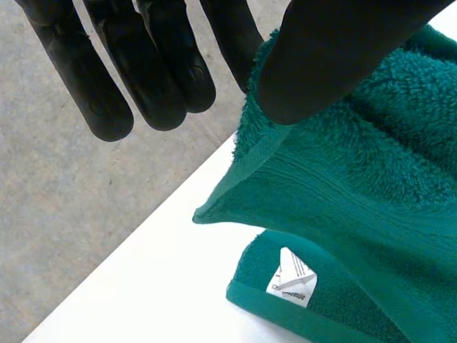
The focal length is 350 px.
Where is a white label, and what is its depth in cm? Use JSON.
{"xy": [292, 277], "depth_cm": 30.1}
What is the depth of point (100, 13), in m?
0.125
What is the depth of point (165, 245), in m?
0.529
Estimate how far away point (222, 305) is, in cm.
33.9
